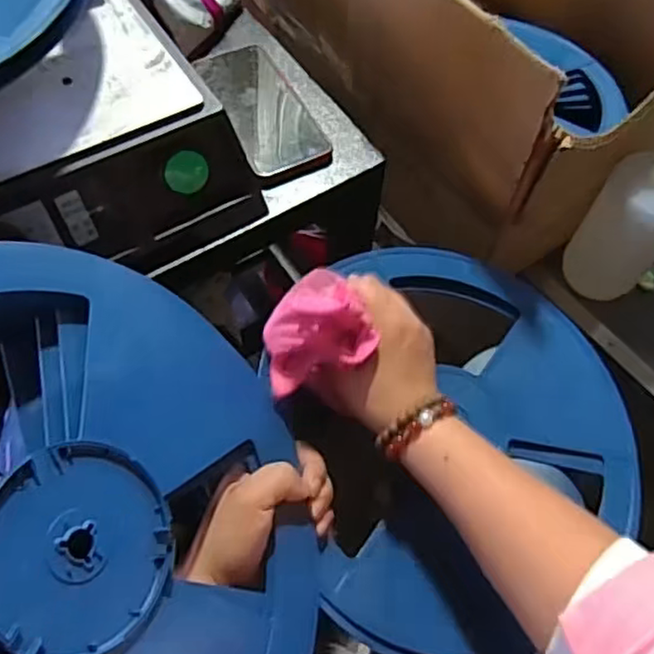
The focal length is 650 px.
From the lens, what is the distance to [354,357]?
44.6 cm

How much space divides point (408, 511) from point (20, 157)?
0.39 metres

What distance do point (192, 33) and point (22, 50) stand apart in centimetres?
23.1

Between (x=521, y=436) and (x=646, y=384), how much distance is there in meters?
0.27

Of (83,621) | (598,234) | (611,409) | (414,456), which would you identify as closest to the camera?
(83,621)

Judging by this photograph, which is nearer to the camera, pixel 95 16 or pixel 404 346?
pixel 404 346

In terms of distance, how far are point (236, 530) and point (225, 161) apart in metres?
0.27

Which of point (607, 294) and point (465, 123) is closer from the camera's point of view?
point (465, 123)

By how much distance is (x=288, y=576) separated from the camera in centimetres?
43.0

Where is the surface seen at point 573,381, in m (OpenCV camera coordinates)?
(0.216, 0.045, 0.570)

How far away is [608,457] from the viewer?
1.803ft

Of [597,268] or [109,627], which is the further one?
[597,268]

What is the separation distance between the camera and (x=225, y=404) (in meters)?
0.44

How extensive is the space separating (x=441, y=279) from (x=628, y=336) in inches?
12.95

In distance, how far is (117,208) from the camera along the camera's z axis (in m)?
0.48

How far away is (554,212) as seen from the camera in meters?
0.74

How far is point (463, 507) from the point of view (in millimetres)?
424

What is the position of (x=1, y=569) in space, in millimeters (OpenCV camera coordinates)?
(-145, 106, 304)

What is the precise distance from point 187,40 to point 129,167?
197 millimetres

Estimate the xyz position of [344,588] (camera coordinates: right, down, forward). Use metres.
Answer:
(0.012, 0.172, 0.455)

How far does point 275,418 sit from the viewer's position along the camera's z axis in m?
0.47

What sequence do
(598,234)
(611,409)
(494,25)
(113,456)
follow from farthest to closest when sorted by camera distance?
(598,234)
(611,409)
(494,25)
(113,456)

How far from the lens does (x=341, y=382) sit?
0.47m
